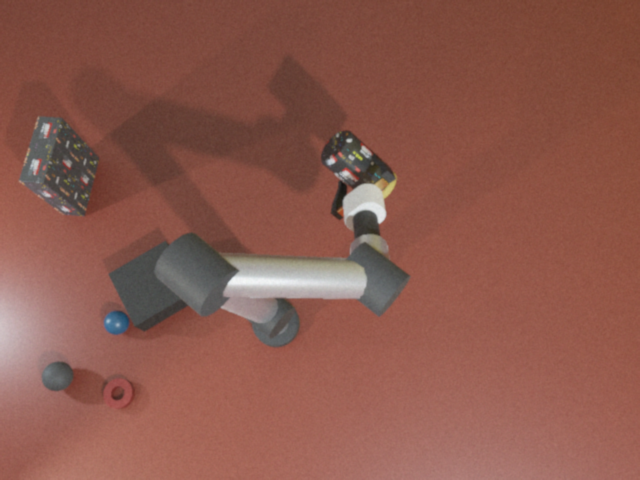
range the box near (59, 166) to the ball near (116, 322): 0.38 m
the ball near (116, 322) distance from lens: 1.36 m
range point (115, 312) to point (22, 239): 0.35 m
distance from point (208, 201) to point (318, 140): 0.32 m
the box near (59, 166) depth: 1.37 m
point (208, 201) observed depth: 1.50 m
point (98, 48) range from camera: 1.68 m
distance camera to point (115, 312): 1.37 m
